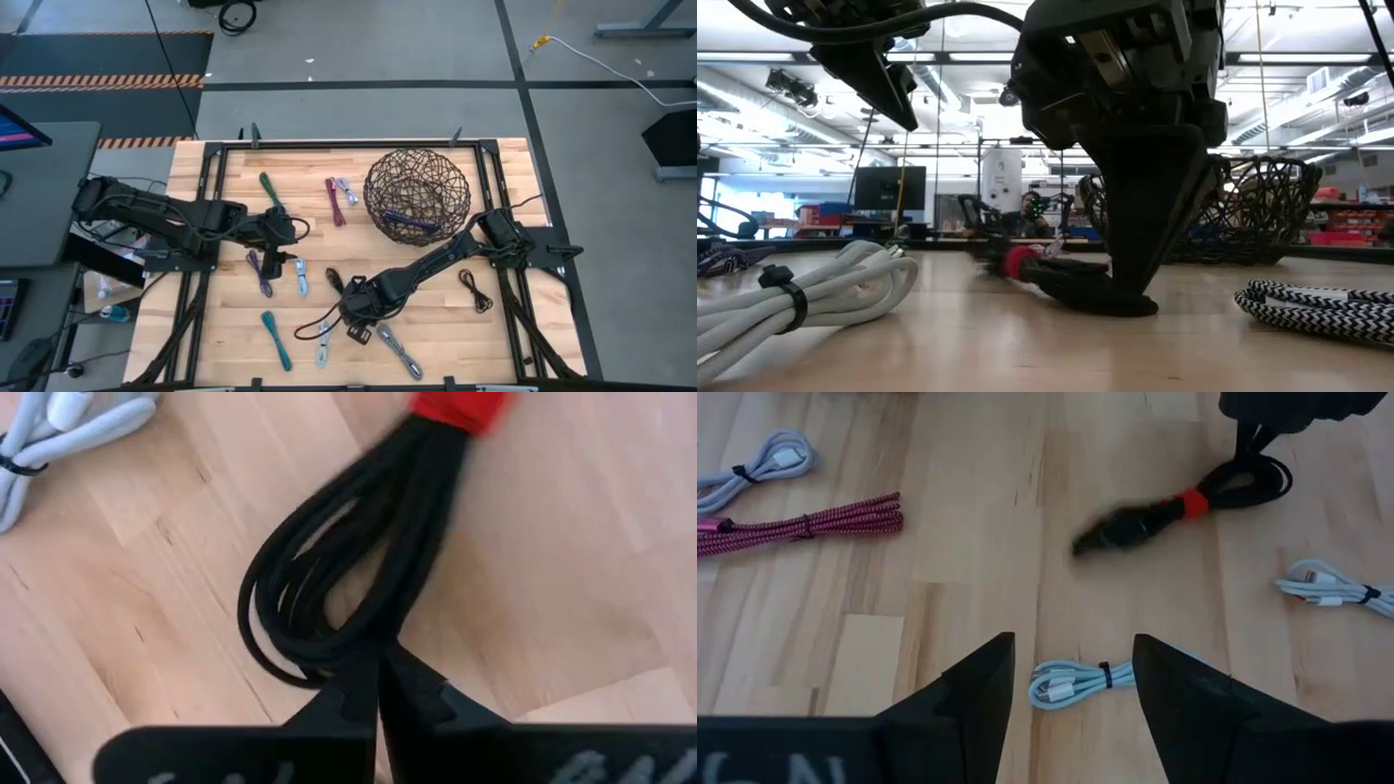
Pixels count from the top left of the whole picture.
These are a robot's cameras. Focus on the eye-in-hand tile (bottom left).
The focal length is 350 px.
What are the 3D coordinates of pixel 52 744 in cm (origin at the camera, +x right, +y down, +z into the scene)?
(-13.7, 7.3, 16.4)

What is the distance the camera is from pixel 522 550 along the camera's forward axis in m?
0.10

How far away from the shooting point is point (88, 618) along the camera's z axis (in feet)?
0.46

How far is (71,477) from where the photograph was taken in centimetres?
12.7

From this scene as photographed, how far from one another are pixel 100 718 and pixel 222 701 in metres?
0.06

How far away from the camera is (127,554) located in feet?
0.43

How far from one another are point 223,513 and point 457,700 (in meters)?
0.09

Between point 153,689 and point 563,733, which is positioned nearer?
point 563,733

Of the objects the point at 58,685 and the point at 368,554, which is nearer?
the point at 368,554

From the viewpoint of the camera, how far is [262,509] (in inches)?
4.50

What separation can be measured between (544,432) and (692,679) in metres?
0.08

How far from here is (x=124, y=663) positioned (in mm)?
142

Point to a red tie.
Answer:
(462, 407)

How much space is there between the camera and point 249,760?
0.112 feet

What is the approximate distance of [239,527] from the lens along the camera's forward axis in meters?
0.12

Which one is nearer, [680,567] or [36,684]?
[680,567]

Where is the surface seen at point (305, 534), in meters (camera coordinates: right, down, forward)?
(-0.012, -0.017, 0.107)

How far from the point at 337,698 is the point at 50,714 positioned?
165 mm
